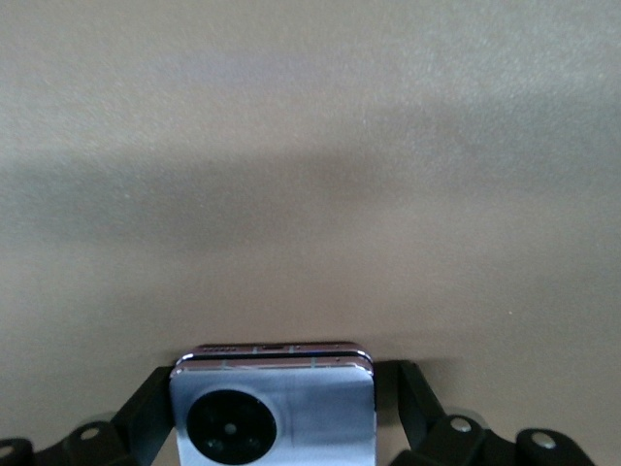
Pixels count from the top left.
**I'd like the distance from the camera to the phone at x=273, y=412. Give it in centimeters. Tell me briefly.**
Measured from the camera, the phone at x=273, y=412 is 12.9 cm away.

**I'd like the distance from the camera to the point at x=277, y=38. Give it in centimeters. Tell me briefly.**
Measured from the camera, the point at x=277, y=38 is 11.7 cm away.

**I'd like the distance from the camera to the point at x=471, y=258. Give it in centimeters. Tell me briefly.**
Measured from the camera, the point at x=471, y=258 is 13.2 cm away.

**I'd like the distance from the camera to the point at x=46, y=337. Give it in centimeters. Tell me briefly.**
Measured from the camera, the point at x=46, y=337 is 14.5 cm away.

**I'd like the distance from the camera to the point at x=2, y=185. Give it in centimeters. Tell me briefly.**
Measured from the camera, the point at x=2, y=185 is 13.1 cm away.

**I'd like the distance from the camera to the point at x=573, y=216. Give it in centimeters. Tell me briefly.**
Measured from the camera, the point at x=573, y=216 is 12.7 cm away.

